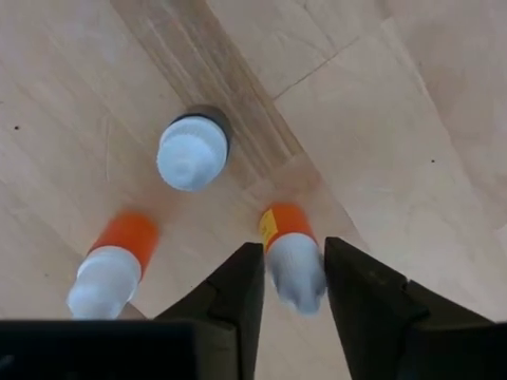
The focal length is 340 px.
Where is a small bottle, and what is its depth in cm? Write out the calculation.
Location: (113, 267)
Edge pixels: (87, 256), (138, 281)
Apparent size = sqrt((138 - 87)**2 + (281 - 256)**2) = 57 px
Real size ~ 1.6 cm
Distance from the camera = focal length * real size / apparent size = 340 * 1.6 / 57 = 9.5 cm
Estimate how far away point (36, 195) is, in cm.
11.9
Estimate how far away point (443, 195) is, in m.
0.134
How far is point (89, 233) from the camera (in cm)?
12.6
